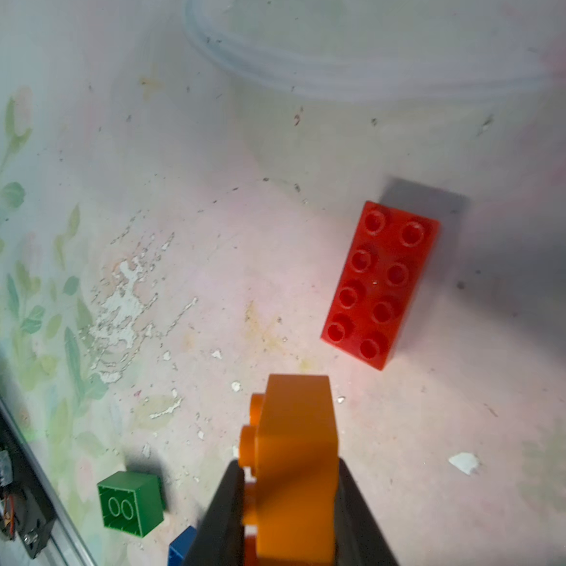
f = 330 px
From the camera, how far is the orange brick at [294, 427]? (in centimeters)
About 7.8 cm
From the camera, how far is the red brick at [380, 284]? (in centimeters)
About 14.1 cm
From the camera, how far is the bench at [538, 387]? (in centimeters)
About 13.2 cm
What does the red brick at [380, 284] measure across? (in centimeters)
About 3.2 cm
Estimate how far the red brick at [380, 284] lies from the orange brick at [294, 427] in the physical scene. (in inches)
About 3.2 in
